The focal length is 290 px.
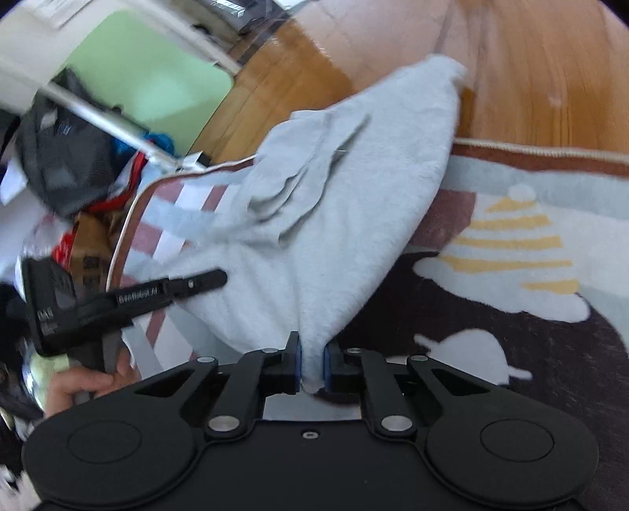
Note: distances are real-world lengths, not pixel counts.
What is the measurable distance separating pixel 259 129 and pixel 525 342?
21.96 inches

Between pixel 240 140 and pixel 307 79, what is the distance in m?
0.193

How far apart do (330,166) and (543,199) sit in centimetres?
19.4

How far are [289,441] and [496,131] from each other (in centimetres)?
28.3

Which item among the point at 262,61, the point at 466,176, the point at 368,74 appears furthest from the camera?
the point at 262,61

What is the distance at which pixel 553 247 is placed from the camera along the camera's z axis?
140 millimetres

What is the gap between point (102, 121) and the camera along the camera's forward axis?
0.512 meters

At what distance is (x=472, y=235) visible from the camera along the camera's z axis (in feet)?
0.607

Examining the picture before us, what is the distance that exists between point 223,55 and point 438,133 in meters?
1.092

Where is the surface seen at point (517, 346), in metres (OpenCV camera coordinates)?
(0.128, 0.046, 0.137)

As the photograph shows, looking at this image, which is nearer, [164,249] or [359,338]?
[359,338]

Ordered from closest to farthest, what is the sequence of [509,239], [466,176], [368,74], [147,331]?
[509,239] < [466,176] < [368,74] < [147,331]

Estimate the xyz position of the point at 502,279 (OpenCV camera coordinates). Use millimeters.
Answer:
(128, 6, 160)

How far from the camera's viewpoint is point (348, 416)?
0.189m

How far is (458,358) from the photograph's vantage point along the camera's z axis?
160 millimetres

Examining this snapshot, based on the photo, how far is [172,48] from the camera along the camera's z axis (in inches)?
26.89

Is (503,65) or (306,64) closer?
(503,65)

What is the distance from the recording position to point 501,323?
150 mm

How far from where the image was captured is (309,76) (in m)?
0.499

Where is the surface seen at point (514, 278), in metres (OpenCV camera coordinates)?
(0.136, 0.005, 0.154)

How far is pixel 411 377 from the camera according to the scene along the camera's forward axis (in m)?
0.080

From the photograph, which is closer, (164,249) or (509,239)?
(509,239)

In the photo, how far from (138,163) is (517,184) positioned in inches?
31.21
